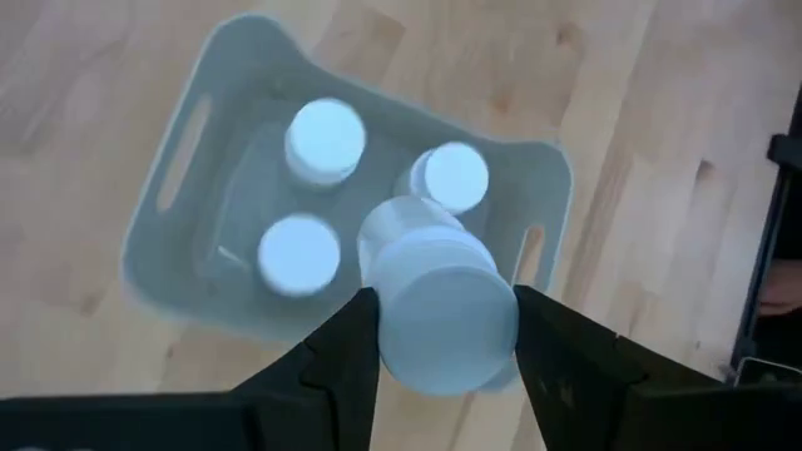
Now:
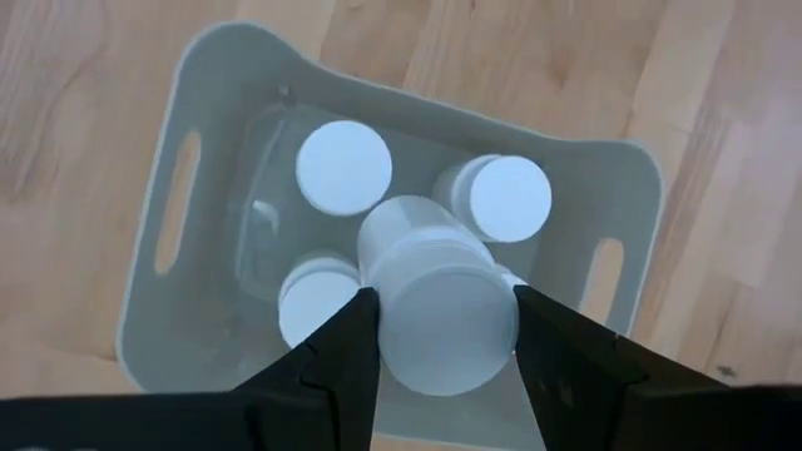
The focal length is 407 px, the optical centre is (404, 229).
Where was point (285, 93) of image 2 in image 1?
[278, 86]
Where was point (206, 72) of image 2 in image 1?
[226, 49]
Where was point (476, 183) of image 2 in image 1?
[429, 163]
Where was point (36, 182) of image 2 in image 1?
[43, 139]
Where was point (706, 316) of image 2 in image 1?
[619, 316]
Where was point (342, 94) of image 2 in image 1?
[327, 92]
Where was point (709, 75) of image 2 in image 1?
[617, 121]
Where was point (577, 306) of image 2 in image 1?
[508, 280]
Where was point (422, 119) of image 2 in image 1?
[390, 120]
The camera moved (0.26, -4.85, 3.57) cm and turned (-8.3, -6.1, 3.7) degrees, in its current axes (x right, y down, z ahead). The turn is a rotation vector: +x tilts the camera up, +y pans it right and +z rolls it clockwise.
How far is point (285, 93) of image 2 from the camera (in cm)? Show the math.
Same point in image 1: (278, 86)
Lens distortion: small
Without the rotation = (278, 86) rotated by (8.3, 6.1, -3.7) degrees = (307, 29)
Shift in y = 29 − 93 = -64 px
Pixels from centre = 29 − 229 = -200 px
Depth = (focal length × move down − pixels from centre × move ahead) / shift = (407 × (-4.85) − (-200) × 3.57) / (-64) = (-1973.95 − (-714)) / (-64) = -1259.95 / (-64) = 19.7 cm
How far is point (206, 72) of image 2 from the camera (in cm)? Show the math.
Same point in image 1: (226, 49)
Lens distortion: small
Without the rotation = (226, 49) rotated by (8.3, 6.1, -3.7) degrees = (251, -6)
Shift in y = -6 − 72 = -78 px
Pixels from centre = -6 − 229 = -235 px
Depth = (focal length × move down − pixels from centre × move ahead) / shift = (407 × (-4.85) − (-235) × 3.57) / (-78) = (-1973.95 − (-838.95)) / (-78) = -1135 / (-78) = 14.6 cm
